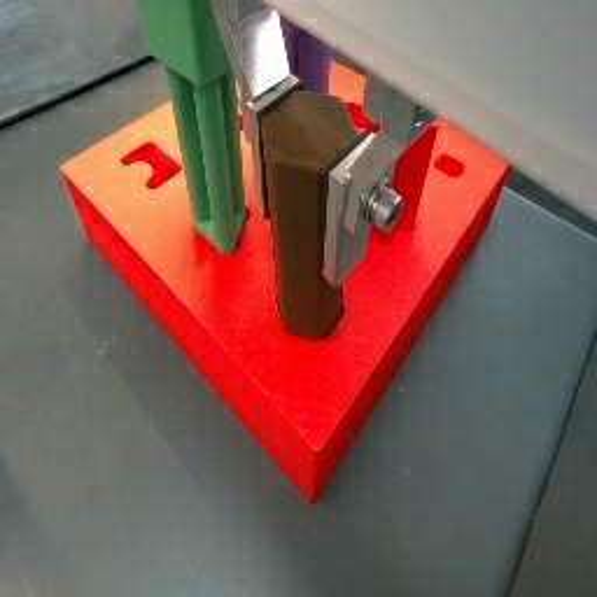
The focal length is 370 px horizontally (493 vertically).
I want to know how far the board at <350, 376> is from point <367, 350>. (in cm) 1.4
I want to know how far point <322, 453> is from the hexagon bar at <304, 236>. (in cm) 7.1
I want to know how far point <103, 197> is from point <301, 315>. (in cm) 14.8
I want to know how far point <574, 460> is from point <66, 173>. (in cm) 32.6
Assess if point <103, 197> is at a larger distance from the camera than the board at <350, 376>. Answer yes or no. Yes
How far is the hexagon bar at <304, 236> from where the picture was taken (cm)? 13.6
